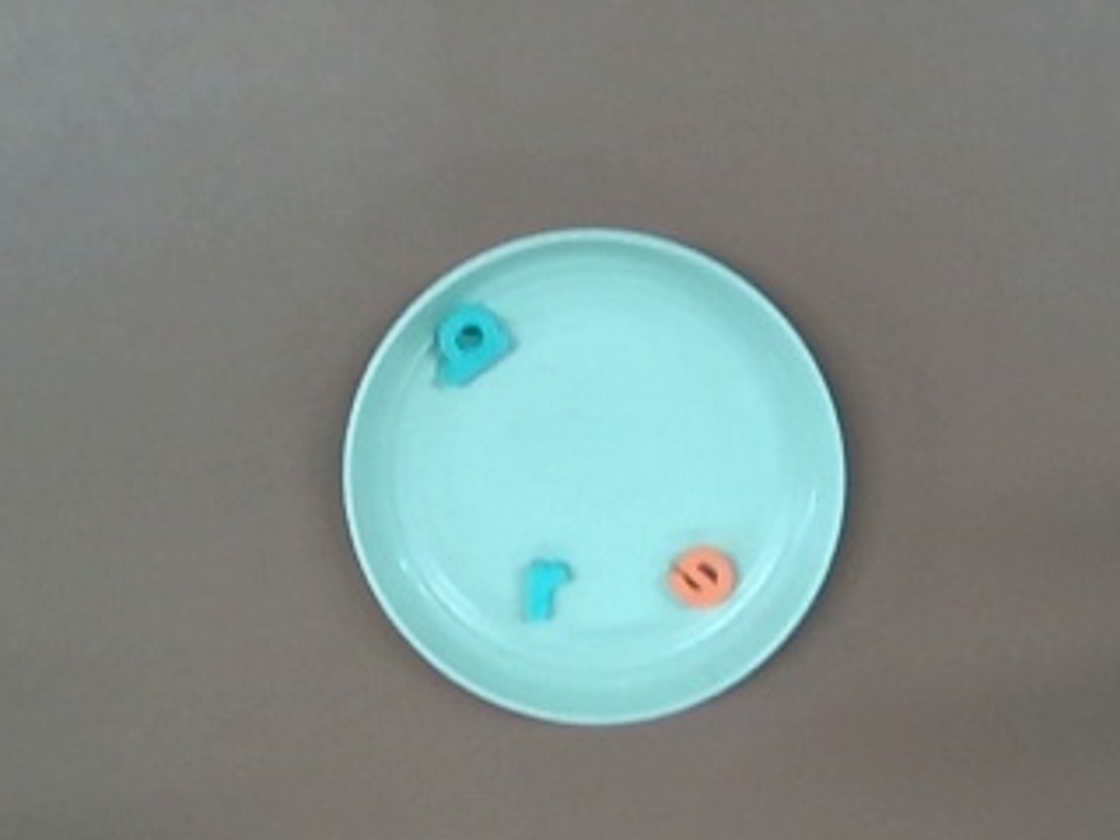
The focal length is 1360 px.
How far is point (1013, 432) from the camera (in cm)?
55.5
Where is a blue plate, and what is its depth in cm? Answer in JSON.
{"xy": [589, 414], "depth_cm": 55.2}
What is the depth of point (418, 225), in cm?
54.2
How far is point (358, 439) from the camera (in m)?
0.539
